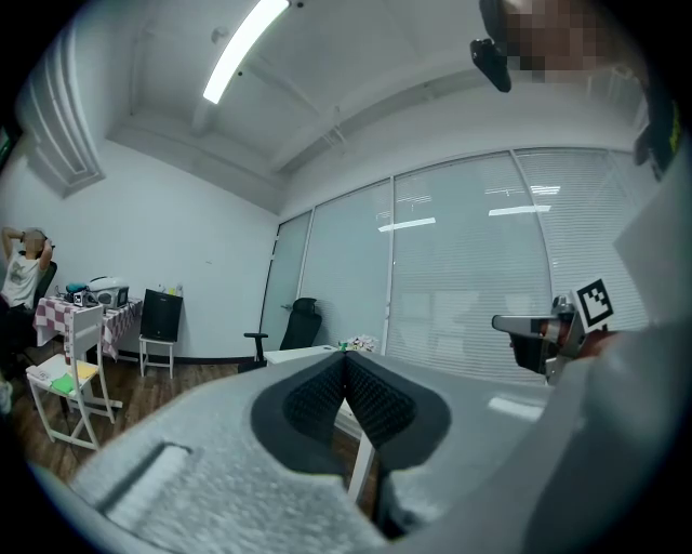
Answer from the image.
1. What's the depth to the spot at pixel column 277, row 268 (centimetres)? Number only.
236.9
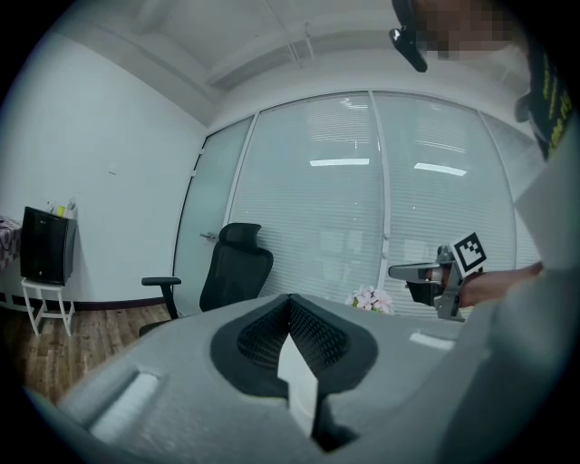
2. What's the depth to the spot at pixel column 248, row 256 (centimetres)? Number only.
78.3
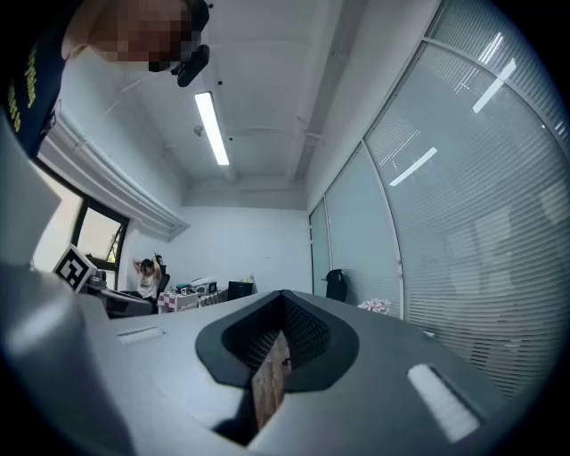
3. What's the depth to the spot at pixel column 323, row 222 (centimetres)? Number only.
220.3
